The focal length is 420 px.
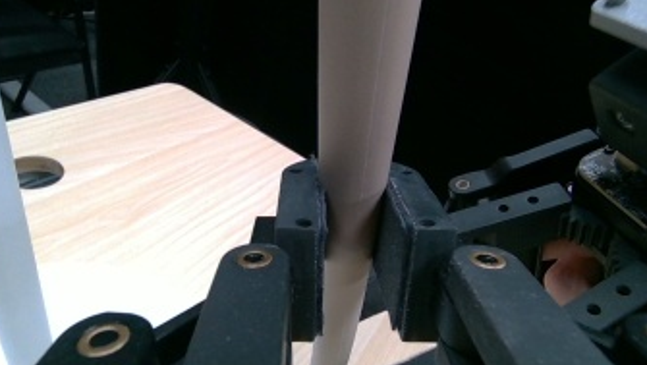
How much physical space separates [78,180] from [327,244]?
361 mm

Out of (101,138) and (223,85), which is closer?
(101,138)

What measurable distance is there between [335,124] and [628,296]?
0.318 ft

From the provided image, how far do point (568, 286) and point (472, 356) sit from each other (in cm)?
11.1

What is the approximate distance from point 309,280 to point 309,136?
1.42 metres

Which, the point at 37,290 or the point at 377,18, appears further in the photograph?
the point at 37,290

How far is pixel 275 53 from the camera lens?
1424mm

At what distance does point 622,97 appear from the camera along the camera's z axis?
123 mm

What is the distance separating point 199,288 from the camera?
328 millimetres

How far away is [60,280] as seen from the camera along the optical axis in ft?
0.94

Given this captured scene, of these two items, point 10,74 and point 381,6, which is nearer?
point 381,6

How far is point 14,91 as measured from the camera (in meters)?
1.47

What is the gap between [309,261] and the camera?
0.266ft

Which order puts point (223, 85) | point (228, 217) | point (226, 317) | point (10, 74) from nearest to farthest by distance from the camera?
point (226, 317)
point (228, 217)
point (10, 74)
point (223, 85)

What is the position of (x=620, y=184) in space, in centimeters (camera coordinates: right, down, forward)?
(9.4, 0.1, 13.2)

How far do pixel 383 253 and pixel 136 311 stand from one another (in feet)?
0.81

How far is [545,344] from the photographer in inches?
2.14

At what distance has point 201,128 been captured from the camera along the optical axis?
1.694 feet

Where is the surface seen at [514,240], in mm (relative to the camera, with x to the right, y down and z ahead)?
(69, 21, 152)

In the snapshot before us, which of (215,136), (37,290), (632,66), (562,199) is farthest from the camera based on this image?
(215,136)

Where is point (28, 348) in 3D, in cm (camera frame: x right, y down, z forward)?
(-13.1, 7.3, 18.0)

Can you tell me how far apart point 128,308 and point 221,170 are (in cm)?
20.1

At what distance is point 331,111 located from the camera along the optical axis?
8.4 centimetres
